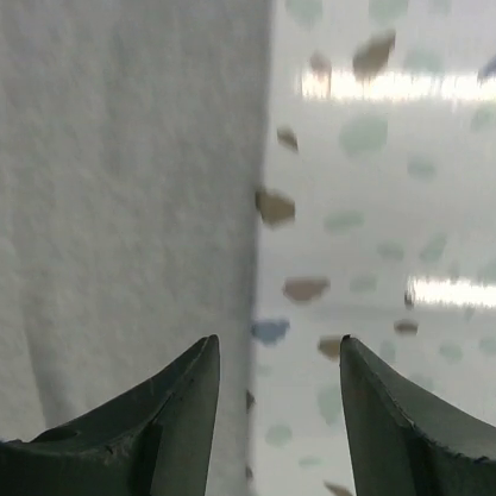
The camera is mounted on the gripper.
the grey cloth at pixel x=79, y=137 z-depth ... 20.4 centimetres
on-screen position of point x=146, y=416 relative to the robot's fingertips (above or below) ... below
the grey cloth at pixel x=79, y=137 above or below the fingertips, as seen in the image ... above
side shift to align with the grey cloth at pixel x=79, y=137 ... left by 8.8 centimetres
